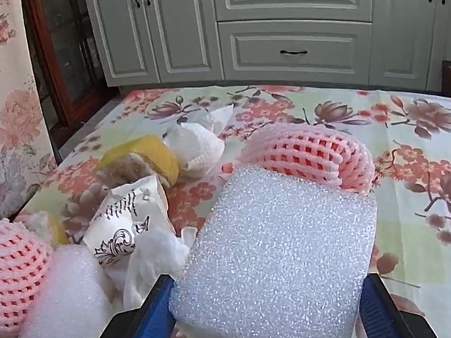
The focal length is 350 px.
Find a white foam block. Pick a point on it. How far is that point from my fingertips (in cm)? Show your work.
Where the fingertips would meet: pixel (271, 292), depth: about 12.9 cm
White foam block: pixel (278, 263), depth: about 11.4 cm
Forward = object depth - fingertip depth = 11.4 - 12.9 = -1.5 cm
Right of the fingertips: about 0.2 cm
Down from the fingertips: about -1.4 cm
Straight-line distance = sqrt(forward^2 + right^2 + down^2) = sqrt((-1.5)^2 + 0.2^2 + (-1.4)^2) = 2.1 cm
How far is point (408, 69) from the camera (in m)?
1.500
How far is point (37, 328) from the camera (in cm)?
15.9
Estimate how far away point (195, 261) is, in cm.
11.6
